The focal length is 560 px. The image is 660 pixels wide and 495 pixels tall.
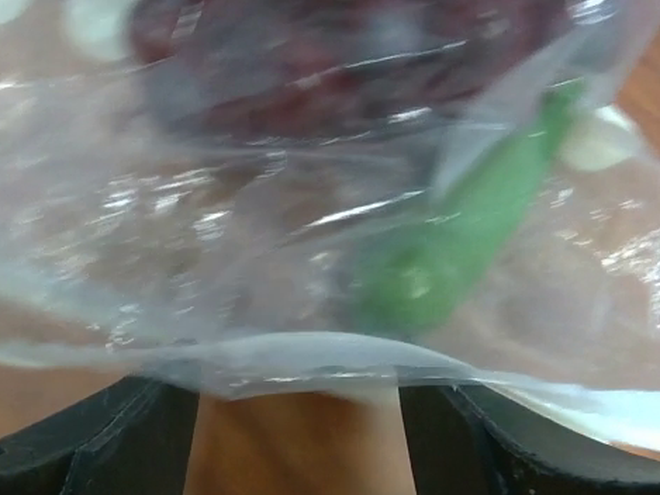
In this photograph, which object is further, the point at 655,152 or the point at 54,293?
the point at 655,152

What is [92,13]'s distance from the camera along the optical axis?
17.6 cm

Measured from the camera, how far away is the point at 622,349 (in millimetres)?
175

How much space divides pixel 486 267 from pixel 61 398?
0.446ft

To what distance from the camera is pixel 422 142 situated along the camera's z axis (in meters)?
0.168

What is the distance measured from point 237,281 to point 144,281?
29mm

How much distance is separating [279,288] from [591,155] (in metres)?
0.110

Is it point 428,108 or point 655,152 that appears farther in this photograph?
point 655,152

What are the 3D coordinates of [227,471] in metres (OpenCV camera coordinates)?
(-0.032, 0.070, 0.166)

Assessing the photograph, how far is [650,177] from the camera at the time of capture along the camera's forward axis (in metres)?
0.188

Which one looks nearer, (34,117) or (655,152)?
(34,117)

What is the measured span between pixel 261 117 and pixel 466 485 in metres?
0.119

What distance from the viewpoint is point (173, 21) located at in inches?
6.86

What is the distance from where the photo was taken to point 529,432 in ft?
0.273

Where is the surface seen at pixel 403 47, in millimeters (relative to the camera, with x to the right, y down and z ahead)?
(21, -59, 168)

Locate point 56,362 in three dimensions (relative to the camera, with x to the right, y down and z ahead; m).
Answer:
(-0.084, 0.035, 0.163)

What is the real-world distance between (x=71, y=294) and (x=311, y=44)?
104 mm

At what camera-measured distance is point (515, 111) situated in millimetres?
172

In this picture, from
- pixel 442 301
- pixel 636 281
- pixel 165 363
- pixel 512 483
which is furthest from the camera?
pixel 636 281

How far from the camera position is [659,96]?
195 millimetres

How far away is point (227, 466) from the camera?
0.166 meters

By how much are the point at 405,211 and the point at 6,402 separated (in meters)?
0.135

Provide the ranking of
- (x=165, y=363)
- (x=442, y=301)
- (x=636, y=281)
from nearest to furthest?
(x=165, y=363) < (x=442, y=301) < (x=636, y=281)
